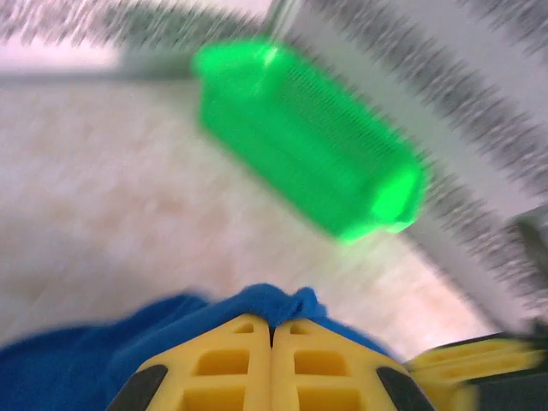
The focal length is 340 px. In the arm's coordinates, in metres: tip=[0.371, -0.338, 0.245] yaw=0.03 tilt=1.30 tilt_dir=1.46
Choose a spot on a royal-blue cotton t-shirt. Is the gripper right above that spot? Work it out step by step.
Royal-blue cotton t-shirt: pixel (77, 368)
Going straight down, the gripper lands at: (271, 331)
Error right in the image ≈ -0.049 m
Error up in the image ≈ 0.044 m (measured parallel to the ground, though from here the point appears below the landing spot)
Image right, in the arm's axes = (cos(yaw), sin(yaw)) = (cos(0.03), sin(0.03)) = (1.000, 0.030)
Image up, in the arm's axes = (-sin(yaw), cos(yaw)) = (-0.030, 1.000)
Move = error right × image right + error up × image up = -0.049 × (1.000, 0.030) + 0.044 × (-0.030, 1.000) = (-0.050, 0.043) m
Target = tip + move = (0.371, -0.338) + (-0.050, 0.043) = (0.321, -0.295) m
Length of the move = √((-0.050)² + 0.043²) = 0.066 m
Lined up (within 0.02 m)? 0.066 ≥ 0.02, so no
